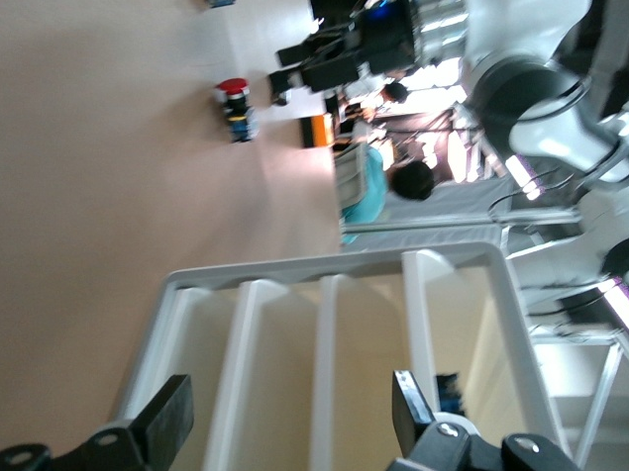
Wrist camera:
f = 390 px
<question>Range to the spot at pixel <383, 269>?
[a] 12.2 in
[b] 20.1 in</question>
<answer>a</answer>
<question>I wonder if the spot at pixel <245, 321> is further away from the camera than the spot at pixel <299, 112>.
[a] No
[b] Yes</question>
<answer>a</answer>
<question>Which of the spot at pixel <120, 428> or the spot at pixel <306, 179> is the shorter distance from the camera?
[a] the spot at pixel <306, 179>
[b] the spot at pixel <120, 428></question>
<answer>b</answer>
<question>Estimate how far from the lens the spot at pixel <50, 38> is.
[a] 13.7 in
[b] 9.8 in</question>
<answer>b</answer>
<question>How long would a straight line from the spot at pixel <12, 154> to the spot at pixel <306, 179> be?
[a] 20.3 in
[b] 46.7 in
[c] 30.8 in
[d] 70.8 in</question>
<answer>c</answer>
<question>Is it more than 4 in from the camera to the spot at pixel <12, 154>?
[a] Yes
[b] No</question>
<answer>a</answer>
